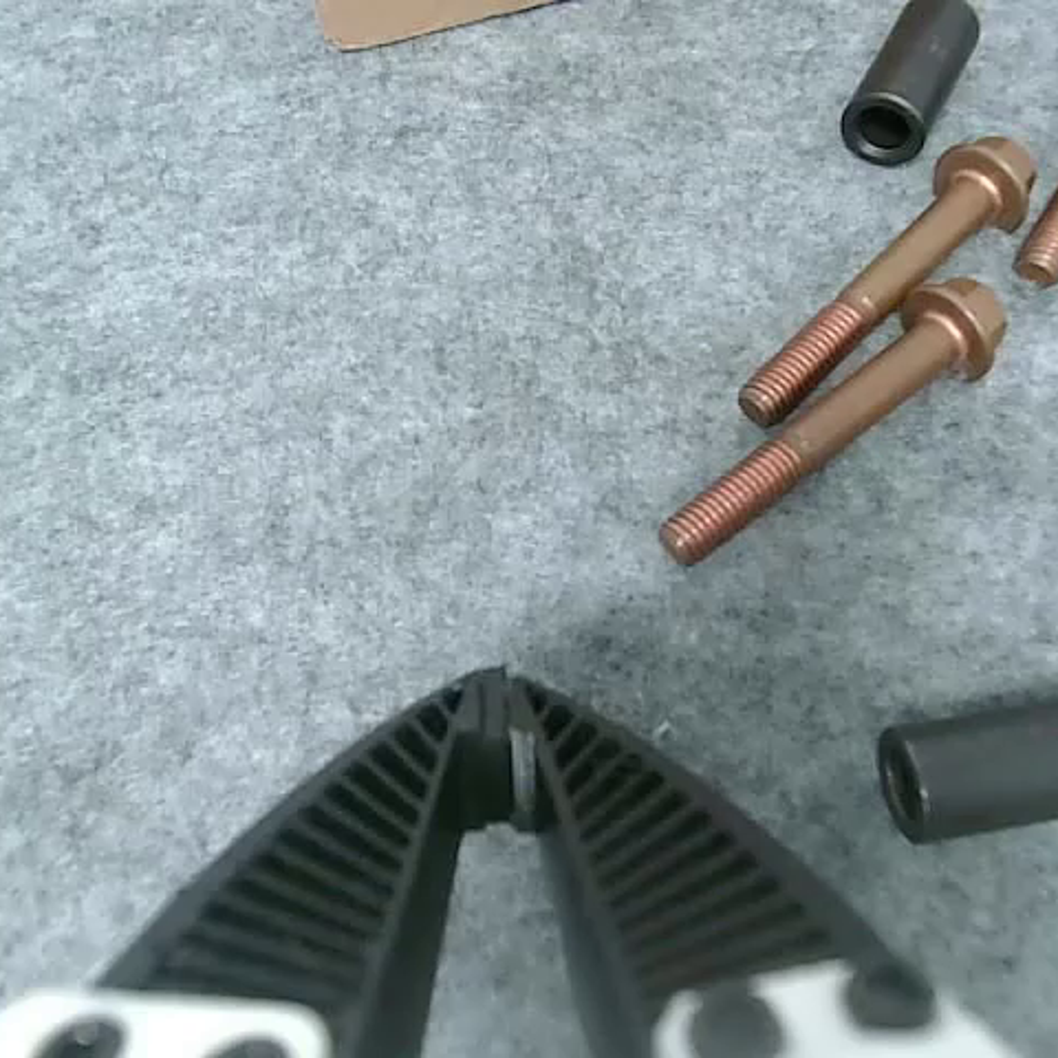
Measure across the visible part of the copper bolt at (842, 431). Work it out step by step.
Actual size ≈ 7.0 cm
Endpoints: (706, 557), (991, 294)
Size in the image = sqrt((991 - 706)^2 + (557 - 294)^2) = 388 px
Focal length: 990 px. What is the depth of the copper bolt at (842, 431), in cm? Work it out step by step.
Depth = focal length * actual size / size in the image = 990 * 7.0 / 388 = 17.9 cm
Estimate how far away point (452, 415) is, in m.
0.193
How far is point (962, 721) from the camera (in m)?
0.152
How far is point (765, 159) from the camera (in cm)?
21.6
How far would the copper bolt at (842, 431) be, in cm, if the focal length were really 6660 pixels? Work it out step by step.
Depth = focal length * actual size / size in the image = 6660 * 7.0 / 388 = 120.2 cm
